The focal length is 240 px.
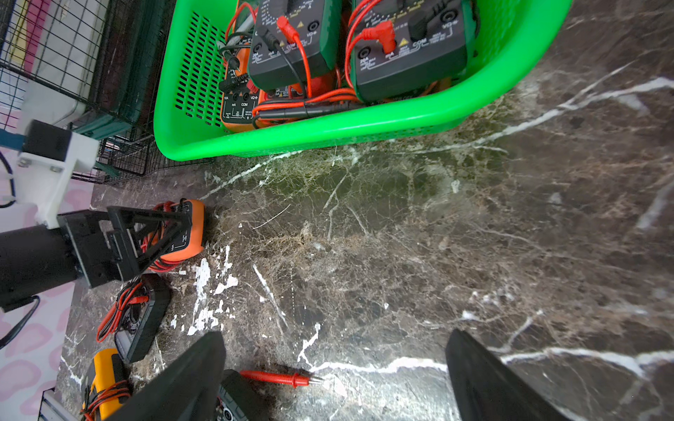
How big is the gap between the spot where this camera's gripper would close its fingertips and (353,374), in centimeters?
16.2

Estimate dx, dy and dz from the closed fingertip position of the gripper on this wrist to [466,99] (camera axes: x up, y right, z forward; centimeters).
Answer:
(10.6, 7.0, 3.0)

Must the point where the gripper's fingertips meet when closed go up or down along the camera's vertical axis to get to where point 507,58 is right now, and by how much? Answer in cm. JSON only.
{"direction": "up", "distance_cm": 12.3}

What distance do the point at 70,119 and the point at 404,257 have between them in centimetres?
37.1

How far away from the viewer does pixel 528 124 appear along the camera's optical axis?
0.191 m

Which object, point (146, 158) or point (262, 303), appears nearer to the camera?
point (262, 303)

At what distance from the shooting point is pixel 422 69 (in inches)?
6.03

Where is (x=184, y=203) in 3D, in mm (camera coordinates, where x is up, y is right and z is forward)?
(9, -190, 299)

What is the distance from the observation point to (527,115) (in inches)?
7.58

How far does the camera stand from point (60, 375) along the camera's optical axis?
518mm

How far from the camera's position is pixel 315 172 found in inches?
11.12

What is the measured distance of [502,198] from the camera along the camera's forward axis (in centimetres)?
19.2

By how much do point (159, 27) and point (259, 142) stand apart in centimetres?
29.5

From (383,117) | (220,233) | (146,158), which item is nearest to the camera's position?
(383,117)

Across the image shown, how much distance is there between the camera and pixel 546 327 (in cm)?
16.8

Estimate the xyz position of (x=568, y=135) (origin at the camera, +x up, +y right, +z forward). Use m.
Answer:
(0.054, 0.178, 0.178)

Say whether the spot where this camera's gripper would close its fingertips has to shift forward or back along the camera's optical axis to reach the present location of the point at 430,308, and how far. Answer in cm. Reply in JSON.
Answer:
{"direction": "forward", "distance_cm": 10.8}

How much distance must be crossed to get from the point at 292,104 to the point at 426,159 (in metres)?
0.130

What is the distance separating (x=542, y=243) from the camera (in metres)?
0.176

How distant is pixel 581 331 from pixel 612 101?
0.154 metres

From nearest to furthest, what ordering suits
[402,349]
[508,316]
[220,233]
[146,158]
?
[508,316], [402,349], [220,233], [146,158]

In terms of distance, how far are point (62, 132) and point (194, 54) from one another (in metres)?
0.165

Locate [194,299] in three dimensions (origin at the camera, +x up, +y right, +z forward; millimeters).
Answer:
(-121, -207, 350)

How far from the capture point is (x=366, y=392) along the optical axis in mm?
217

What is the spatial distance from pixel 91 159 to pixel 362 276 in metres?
0.293

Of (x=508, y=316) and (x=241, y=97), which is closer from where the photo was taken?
(x=508, y=316)

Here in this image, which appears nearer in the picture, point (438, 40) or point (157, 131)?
point (438, 40)
